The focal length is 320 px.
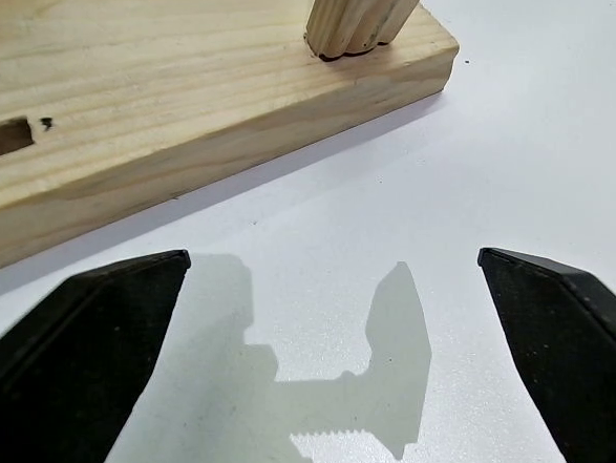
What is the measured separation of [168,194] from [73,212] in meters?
0.031

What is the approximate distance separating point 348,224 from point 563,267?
0.079m

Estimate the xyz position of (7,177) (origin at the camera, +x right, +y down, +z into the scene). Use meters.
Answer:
(-0.092, -0.016, 0.103)

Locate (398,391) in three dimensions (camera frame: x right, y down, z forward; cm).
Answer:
(3.1, 5.6, 10.8)

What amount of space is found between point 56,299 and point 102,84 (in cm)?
9.2

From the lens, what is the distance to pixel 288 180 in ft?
0.470

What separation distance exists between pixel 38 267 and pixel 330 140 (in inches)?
4.99

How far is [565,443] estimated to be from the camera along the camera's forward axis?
6.1 centimetres

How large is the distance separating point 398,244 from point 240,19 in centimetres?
12.0

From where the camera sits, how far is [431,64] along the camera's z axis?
153mm

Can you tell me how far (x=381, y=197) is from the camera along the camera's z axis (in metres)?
0.142

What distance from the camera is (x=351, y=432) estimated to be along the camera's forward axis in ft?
0.337

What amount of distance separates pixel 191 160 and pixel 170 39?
0.175 ft

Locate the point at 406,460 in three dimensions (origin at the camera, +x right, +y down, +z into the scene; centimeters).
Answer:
(3.2, 7.4, 9.9)

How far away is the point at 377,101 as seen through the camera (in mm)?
153

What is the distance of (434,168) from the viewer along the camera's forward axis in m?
0.151

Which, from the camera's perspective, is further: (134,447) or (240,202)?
(240,202)

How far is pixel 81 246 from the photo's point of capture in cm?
12.5

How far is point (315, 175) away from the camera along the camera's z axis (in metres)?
0.145

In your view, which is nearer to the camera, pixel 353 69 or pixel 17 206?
pixel 17 206
